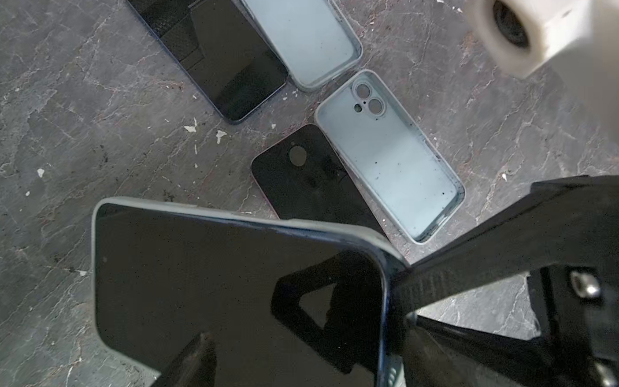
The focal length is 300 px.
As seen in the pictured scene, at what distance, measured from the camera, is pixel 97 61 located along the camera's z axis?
242mm

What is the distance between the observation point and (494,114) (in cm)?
30.4

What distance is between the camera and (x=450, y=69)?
301mm

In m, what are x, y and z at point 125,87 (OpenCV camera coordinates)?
(-0.152, -0.082, 0.243)

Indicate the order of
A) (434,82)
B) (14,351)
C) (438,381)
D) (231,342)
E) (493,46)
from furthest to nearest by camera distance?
(434,82)
(14,351)
(231,342)
(493,46)
(438,381)

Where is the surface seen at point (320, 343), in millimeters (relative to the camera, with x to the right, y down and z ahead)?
(4, 50, 109)

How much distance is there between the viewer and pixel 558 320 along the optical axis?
9.2 centimetres

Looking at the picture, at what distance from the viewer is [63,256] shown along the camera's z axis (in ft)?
0.723

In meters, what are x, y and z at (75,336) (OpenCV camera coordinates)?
(-0.166, 0.095, 0.215)

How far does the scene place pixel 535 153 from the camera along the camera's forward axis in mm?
306

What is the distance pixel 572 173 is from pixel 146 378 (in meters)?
0.432

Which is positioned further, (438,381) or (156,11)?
(156,11)

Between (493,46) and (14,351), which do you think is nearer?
(493,46)

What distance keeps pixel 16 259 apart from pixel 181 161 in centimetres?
12.8

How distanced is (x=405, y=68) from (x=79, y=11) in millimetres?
294

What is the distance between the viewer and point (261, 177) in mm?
245

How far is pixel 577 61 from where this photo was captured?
9.0 cm

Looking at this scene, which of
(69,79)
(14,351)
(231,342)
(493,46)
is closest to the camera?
(493,46)

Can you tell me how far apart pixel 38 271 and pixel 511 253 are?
0.942ft

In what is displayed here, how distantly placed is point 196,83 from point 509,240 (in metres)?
0.245

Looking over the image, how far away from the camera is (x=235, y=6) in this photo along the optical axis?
264 mm

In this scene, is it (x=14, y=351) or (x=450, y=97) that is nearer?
(x=14, y=351)

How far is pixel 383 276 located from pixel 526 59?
0.254 ft
